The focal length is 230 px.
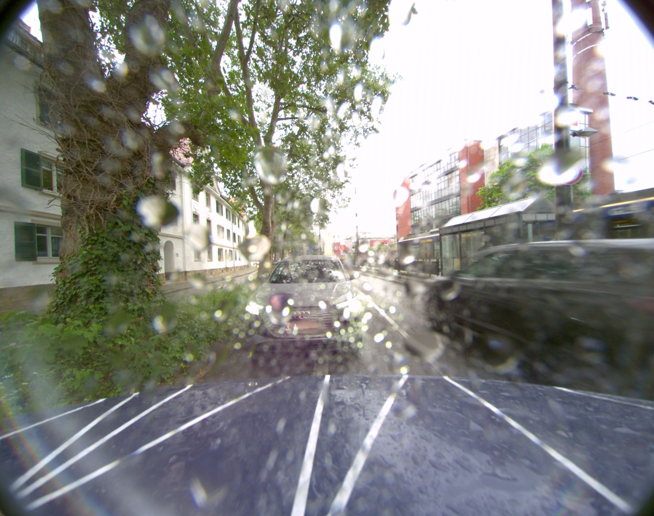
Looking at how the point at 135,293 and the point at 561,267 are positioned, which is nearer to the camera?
the point at 561,267

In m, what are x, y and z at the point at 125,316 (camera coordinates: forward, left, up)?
(3.05, 2.69, -0.73)

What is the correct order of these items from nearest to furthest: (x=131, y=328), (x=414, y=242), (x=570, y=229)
(x=131, y=328) → (x=570, y=229) → (x=414, y=242)

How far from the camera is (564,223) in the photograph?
7.94 meters

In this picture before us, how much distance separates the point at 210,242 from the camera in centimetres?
2537

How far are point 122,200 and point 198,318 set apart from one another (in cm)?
333

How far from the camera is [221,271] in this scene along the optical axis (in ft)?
95.3

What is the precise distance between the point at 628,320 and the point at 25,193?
16.4m

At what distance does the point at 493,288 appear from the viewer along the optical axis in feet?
9.88

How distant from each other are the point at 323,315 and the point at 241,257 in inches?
1671

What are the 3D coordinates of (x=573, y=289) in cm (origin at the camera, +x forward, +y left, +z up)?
(213, -227, -26)

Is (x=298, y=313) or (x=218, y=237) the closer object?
(x=298, y=313)

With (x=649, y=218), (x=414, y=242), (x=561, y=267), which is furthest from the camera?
(x=414, y=242)

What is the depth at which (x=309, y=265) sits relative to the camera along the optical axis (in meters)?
5.02

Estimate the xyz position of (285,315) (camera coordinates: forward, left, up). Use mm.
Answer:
(3171, 584, -754)

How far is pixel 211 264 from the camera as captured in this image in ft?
84.0

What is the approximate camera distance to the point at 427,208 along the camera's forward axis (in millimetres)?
41334

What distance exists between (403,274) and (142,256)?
15.0m

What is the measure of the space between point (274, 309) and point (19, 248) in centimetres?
1252

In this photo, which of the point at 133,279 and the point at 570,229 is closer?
the point at 133,279

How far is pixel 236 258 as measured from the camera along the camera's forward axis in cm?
3713

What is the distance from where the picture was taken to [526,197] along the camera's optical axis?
23912 mm

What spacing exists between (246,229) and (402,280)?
156 feet
